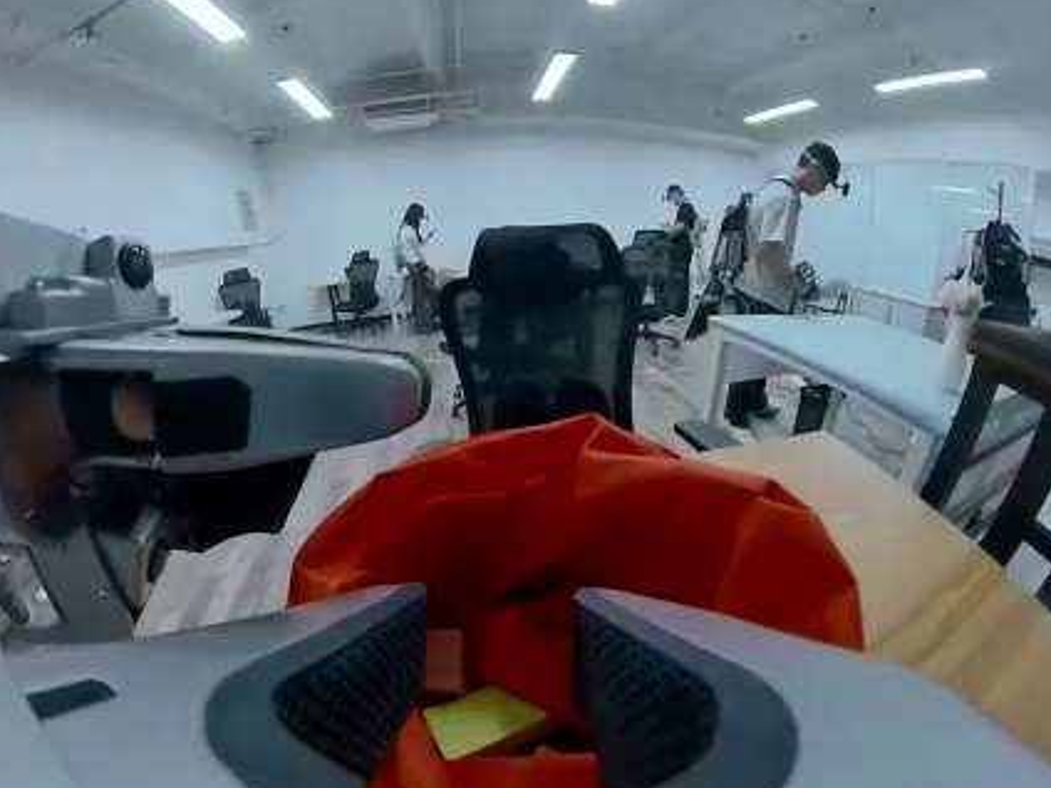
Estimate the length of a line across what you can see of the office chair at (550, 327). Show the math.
Real span ≈ 49.6 cm
Opposite edges: (443, 331), (638, 324)
Span in the image = √((638 - 443)² + (331 - 324)²) = 195 px
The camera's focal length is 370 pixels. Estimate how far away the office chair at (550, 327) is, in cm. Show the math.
Distance from the camera = focal length × real span / span in the image = 370 × 49.6 / 195 = 94.1 cm
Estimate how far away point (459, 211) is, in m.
4.996
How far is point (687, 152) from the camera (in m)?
4.668
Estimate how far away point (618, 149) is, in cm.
471.0
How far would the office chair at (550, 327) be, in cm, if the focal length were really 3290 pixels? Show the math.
Distance from the camera = focal length × real span / span in the image = 3290 × 49.6 / 195 = 836.8 cm
